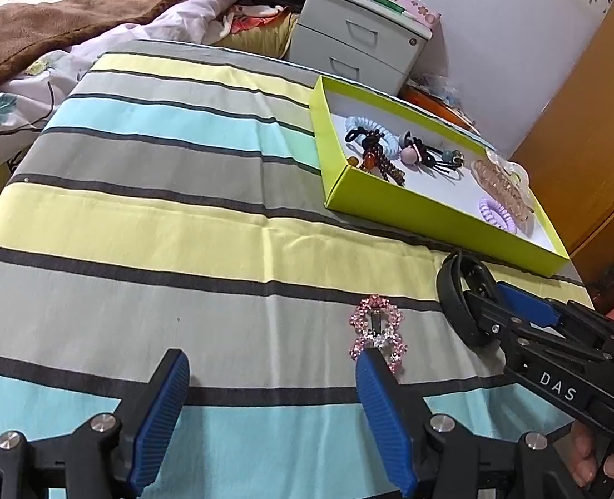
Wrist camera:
Tell me: the spot at pixel (x=526, y=53) or the spot at pixel (x=538, y=404), which is nearer the camera? -> the spot at pixel (x=538, y=404)
Has the spot at pixel (x=154, y=475) got more than 30 mm of space between it and the camera? -> yep
I need to know which is nearer the camera, the spot at pixel (x=360, y=325) or the spot at pixel (x=244, y=391). -> the spot at pixel (x=244, y=391)
I'd like to know which is nearer the camera: the spot at pixel (x=334, y=309) or the spot at pixel (x=445, y=182). -> the spot at pixel (x=334, y=309)
I'm wondering how far the spot at pixel (x=334, y=309) is from the spot at pixel (x=244, y=391). Use mm. -> 63 mm
